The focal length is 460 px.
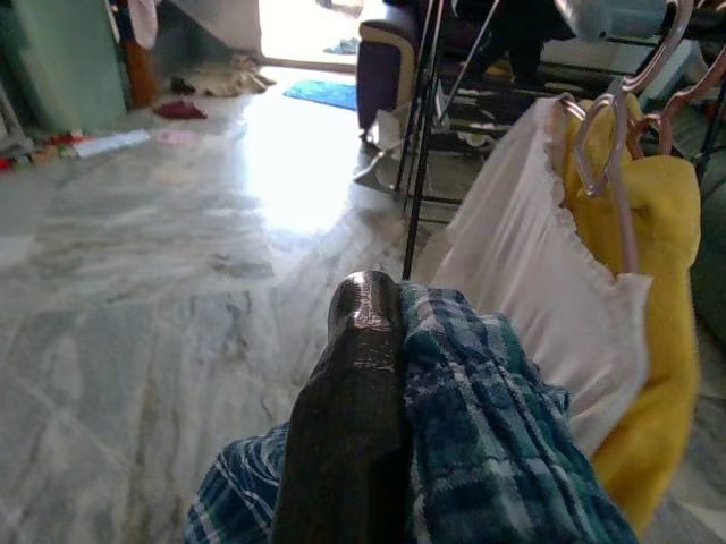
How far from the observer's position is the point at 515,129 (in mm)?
509

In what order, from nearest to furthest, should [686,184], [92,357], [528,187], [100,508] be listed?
[686,184] < [528,187] < [100,508] < [92,357]

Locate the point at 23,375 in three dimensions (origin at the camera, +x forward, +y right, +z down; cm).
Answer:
(94.5, -71.4, 21.6)

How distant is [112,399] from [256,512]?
98.1 cm

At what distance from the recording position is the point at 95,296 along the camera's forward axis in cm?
112.3

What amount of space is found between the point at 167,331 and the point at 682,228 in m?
1.03

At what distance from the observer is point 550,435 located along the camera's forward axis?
6.3 cm

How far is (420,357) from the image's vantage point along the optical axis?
0.07 meters

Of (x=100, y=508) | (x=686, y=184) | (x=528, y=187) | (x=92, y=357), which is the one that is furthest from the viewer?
(x=92, y=357)

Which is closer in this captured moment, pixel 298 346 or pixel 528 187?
pixel 528 187

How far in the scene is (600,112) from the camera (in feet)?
1.30

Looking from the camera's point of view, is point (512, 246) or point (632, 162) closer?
point (632, 162)

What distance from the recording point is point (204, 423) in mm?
915

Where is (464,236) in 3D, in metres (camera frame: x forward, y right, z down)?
(0.537, 0.114, -0.041)

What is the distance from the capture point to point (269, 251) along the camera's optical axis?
132.3cm

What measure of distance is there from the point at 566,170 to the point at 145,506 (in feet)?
2.79

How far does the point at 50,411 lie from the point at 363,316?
3.496 ft

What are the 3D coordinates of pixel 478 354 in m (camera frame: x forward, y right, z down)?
(0.068, 0.016, 0.012)

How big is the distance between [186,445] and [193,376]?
0.15m

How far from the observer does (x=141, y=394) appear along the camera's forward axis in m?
0.94

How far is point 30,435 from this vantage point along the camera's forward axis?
861 millimetres

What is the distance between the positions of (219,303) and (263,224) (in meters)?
0.35

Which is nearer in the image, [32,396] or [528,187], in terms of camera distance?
[528,187]
